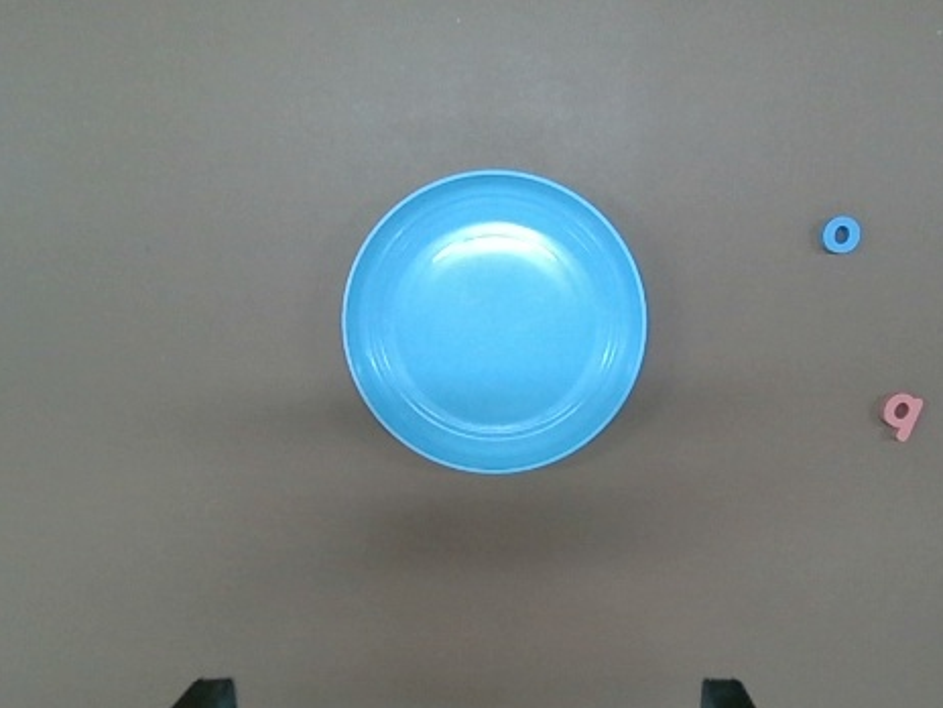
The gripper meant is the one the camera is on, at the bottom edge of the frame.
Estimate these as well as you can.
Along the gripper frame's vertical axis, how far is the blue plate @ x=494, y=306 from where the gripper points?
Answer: 9.1 cm up
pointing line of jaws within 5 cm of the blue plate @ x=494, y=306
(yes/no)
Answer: No
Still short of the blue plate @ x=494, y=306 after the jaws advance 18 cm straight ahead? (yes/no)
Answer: Yes
